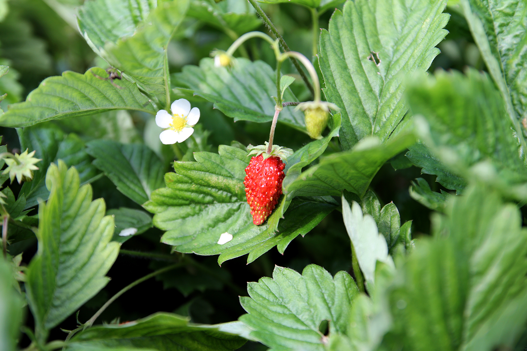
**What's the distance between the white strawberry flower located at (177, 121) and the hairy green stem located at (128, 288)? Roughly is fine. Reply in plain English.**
5 cm or so.

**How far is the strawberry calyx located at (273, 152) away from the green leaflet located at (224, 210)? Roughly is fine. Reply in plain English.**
I get 2 cm.

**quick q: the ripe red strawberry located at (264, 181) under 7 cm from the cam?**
No.

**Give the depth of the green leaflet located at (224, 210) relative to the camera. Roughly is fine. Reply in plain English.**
I'd estimate 13 cm.

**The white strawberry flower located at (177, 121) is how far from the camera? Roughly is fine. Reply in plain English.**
Roughly 14 cm from the viewpoint.

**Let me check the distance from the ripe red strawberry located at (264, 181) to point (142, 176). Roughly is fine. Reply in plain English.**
About 5 cm, straight-line.

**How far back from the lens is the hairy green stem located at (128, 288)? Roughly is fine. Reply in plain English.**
13 cm.

